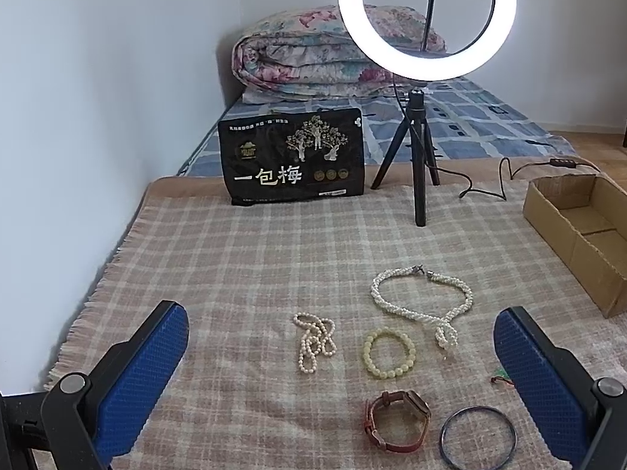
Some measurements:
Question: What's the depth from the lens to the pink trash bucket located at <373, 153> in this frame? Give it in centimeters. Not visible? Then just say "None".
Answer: None

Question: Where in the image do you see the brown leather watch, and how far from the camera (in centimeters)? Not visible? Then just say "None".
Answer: <395, 420>, 28.5 cm

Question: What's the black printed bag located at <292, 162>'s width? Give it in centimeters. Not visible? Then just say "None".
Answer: 14.5 cm

